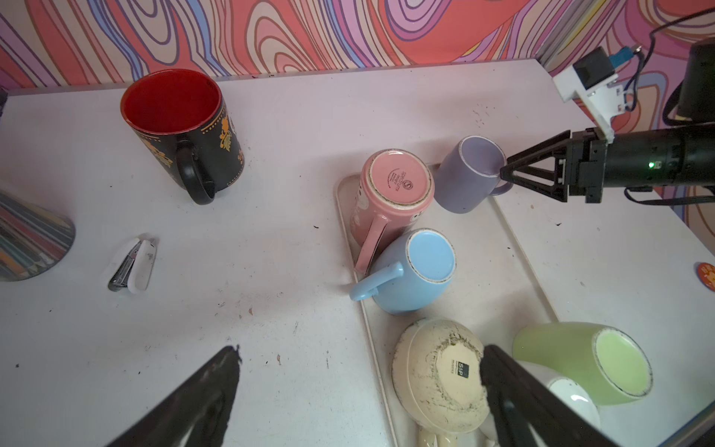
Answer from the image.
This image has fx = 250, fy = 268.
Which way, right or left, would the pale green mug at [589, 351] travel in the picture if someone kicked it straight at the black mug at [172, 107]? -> left
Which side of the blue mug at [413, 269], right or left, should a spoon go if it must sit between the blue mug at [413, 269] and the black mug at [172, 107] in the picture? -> left
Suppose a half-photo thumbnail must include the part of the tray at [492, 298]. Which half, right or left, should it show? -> right
